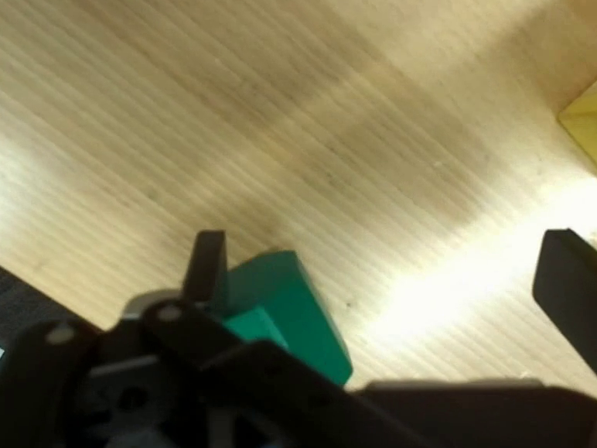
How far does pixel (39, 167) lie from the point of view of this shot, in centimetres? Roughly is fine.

About 17 cm.

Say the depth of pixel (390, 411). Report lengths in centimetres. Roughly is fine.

Pixel (390, 411) sits about 8 cm away.

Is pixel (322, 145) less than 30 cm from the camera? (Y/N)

Y

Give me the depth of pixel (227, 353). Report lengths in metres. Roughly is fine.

The depth is 0.09 m.

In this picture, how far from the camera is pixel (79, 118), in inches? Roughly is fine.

Looks like 7 in.

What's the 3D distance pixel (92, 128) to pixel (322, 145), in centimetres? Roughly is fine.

It's about 7 cm.

